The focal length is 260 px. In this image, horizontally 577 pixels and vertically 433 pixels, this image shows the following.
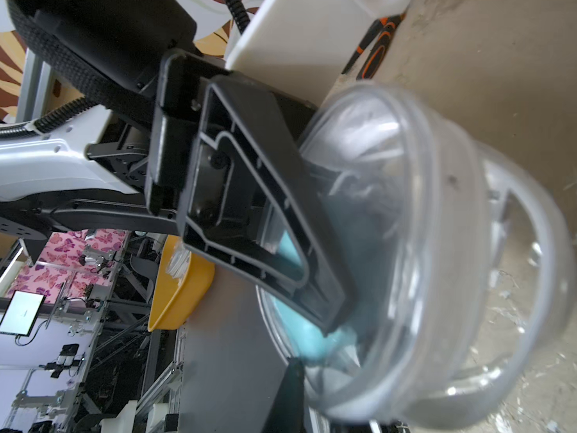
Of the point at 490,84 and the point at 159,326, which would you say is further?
the point at 159,326

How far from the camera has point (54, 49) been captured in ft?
0.505

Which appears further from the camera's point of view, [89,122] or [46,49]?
[89,122]

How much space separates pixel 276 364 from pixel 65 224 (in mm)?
312

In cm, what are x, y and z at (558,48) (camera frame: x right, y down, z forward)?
(23.4, -13.6, 20.7)

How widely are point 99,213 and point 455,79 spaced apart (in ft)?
1.403

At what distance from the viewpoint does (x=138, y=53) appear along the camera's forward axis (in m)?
0.145

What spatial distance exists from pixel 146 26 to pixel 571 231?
0.943 feet

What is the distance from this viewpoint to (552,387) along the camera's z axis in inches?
5.90

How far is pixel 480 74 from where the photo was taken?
0.261m

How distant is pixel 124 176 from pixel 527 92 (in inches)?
13.75

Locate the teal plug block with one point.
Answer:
[301,341]

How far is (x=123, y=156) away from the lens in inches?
8.02

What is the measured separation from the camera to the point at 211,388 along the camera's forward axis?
0.522m

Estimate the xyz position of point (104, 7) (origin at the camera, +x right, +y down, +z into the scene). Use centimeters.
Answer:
(-8.4, -9.0, 13.3)

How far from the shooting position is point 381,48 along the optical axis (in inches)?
15.81

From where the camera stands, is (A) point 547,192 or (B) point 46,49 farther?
(A) point 547,192

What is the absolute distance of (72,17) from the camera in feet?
0.435
